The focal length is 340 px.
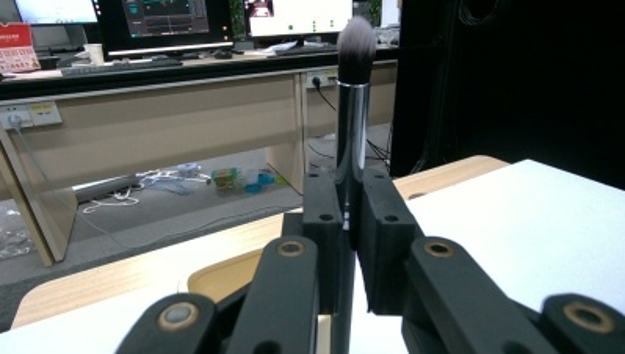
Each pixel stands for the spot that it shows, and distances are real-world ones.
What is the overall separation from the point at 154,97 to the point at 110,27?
1.560ft

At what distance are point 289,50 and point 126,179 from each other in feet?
4.560

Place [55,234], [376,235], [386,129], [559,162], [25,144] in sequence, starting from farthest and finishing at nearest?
[386,129] → [55,234] → [25,144] → [559,162] → [376,235]

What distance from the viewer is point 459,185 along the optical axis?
545 mm

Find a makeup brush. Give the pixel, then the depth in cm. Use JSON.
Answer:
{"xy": [353, 108], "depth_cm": 8.6}

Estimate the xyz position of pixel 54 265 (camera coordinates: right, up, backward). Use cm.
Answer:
(-113.8, -39.0, -150.1)

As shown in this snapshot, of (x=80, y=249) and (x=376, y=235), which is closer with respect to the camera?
(x=376, y=235)

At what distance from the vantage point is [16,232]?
5.636 feet

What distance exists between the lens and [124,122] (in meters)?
1.400

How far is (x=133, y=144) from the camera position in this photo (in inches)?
57.30

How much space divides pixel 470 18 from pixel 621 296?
1090 mm

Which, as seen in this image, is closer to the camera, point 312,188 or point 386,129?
point 312,188

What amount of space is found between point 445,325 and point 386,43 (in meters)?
1.861

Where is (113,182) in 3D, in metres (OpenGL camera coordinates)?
(-1.240, -0.034, -2.121)

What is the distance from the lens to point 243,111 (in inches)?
62.09

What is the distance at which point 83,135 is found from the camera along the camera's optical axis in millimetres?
1360

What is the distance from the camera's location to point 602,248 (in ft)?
1.296

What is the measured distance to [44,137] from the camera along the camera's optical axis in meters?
1.306
